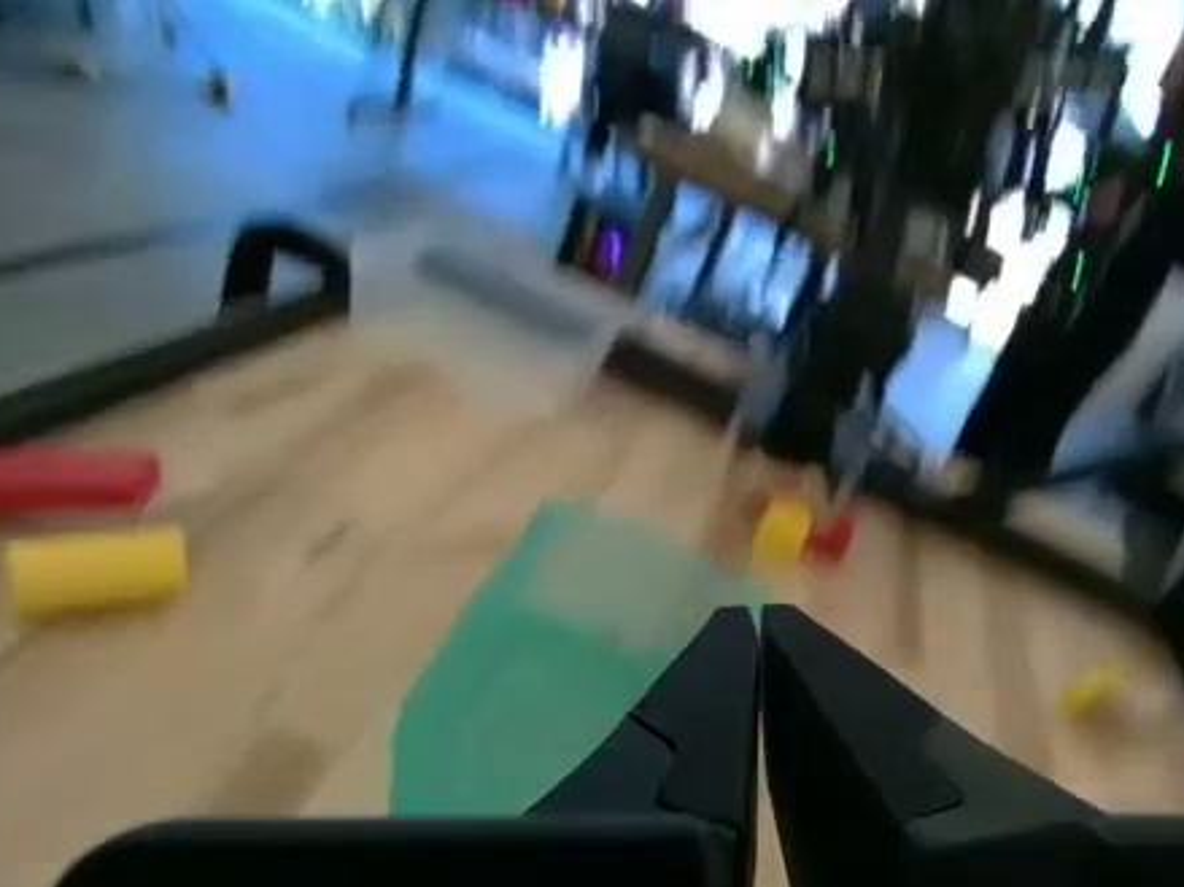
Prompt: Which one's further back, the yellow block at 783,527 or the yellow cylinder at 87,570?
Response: yellow block

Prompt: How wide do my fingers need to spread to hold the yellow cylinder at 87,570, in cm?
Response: 3.0

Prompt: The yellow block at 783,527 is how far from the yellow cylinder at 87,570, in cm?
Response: 40.7

